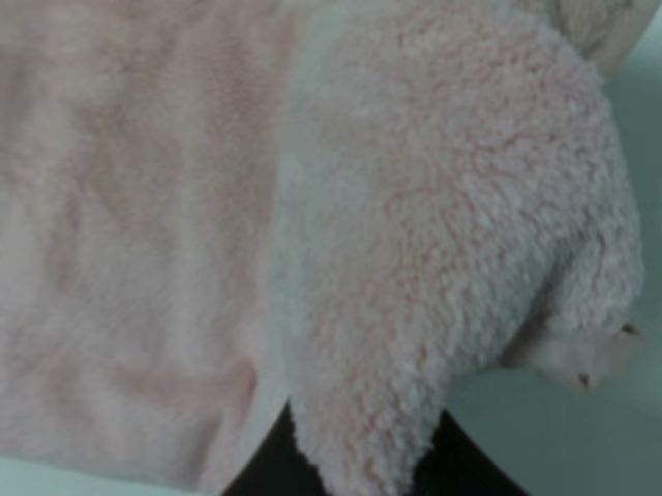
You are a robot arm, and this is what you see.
How far is the surface at [525, 438] from me, looking through this camera?
A: 0.232m B: 0.099m C: 0.151m

A

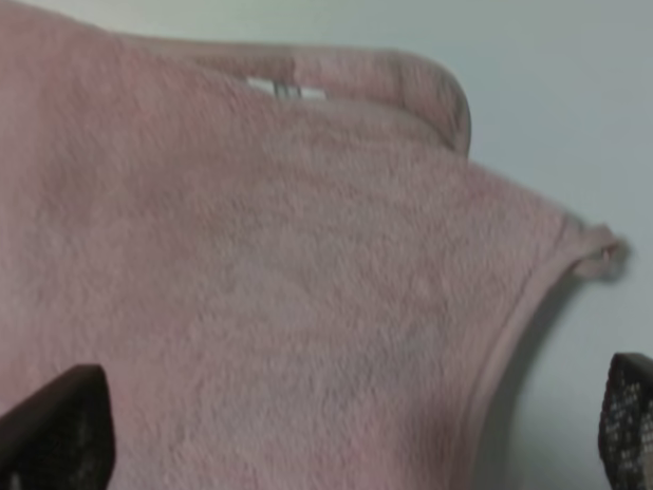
How far is the towel at [256, 286] from me, looking through this camera?
A: 0.232m B: 0.125m

A

